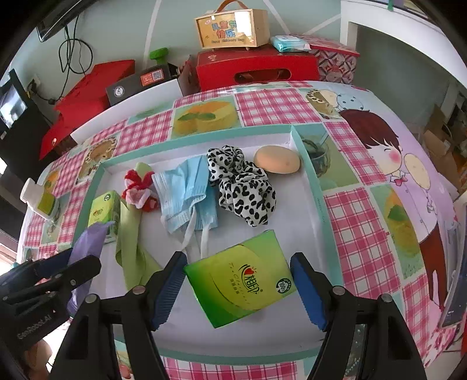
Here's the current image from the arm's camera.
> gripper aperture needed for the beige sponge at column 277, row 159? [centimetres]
approximately 4.9 centimetres
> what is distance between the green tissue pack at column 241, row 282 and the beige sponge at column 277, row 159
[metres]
approximately 0.121 metres
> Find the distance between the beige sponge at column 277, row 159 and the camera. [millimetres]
approximately 170 millimetres
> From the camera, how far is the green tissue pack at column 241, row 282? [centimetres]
approximately 10.0 centimetres
